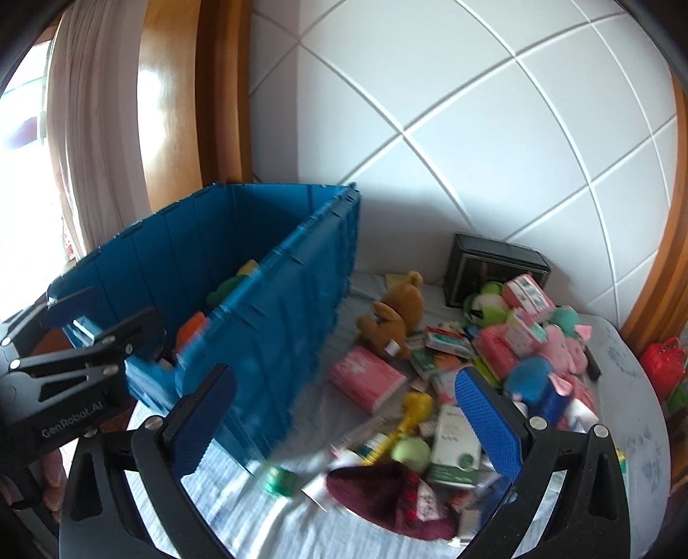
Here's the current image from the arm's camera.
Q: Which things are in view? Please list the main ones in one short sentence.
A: In view are a large blue container, soft toys, assorted boxes, a dark maroon fabric item, a black box-shaped object, a curtain and gripper jaws.
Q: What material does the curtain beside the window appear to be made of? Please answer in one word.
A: Fabric
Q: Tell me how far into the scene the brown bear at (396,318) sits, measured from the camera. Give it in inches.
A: Close to 20.5 in.
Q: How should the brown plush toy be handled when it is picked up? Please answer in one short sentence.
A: It should be grasped gently around its soft body and lifted without pulling on its limbs.
